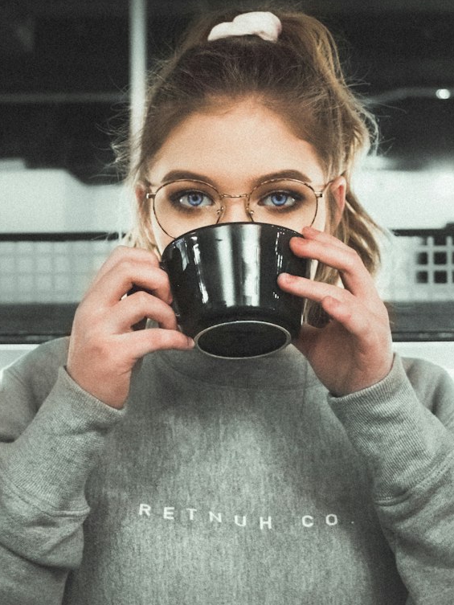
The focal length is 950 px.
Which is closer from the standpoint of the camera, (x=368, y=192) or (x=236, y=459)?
(x=236, y=459)

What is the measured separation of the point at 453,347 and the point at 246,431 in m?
1.14

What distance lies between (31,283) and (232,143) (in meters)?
1.31

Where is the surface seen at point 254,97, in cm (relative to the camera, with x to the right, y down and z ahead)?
(3, -24, 112)

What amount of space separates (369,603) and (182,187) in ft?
1.62

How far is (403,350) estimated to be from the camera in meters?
2.12

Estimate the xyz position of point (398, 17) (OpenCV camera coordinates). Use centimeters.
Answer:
(41, -69, 227)

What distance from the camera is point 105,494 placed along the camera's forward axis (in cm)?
106

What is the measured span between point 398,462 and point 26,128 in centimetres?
170

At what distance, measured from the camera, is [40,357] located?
1127 millimetres

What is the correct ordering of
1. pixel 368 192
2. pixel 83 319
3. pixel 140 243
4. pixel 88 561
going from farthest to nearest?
1. pixel 368 192
2. pixel 140 243
3. pixel 88 561
4. pixel 83 319

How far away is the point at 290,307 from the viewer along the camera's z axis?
78 cm

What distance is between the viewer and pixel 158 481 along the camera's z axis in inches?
42.3

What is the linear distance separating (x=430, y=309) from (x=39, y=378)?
125cm

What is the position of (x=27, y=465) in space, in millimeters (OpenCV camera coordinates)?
(-169, 138, 813)

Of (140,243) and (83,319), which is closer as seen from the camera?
(83,319)

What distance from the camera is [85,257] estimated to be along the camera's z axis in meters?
2.25

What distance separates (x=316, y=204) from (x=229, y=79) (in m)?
0.21

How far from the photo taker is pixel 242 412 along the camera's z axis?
3.66 ft

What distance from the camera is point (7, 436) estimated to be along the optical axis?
102cm

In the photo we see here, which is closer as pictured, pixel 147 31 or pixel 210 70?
pixel 210 70

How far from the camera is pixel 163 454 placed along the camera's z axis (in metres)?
1.09

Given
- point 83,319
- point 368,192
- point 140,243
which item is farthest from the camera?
point 368,192
